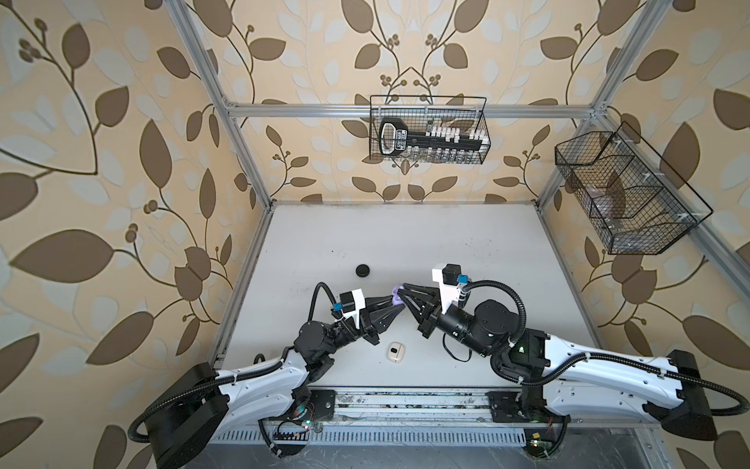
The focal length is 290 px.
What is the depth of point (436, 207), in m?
1.21
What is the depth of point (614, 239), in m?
0.65
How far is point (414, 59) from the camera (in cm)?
83.5
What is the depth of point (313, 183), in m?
1.19
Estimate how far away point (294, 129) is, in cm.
99.7
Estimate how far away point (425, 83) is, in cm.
88.4
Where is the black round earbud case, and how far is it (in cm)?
(362, 270), 101.0 cm
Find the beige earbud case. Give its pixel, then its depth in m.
(395, 352), 0.818 m
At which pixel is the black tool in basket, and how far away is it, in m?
(394, 138), 0.852 m
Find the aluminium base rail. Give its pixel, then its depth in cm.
(346, 404), 76.1 cm
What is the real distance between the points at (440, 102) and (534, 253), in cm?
63.5
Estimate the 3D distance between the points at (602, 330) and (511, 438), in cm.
47.9
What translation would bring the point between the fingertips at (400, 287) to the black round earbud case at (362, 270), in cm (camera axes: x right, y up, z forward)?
-11.4, -1.8, 40.1
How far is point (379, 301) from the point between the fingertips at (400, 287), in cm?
6.4
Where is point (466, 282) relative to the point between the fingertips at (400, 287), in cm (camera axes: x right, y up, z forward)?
11.3, 2.6, -9.6
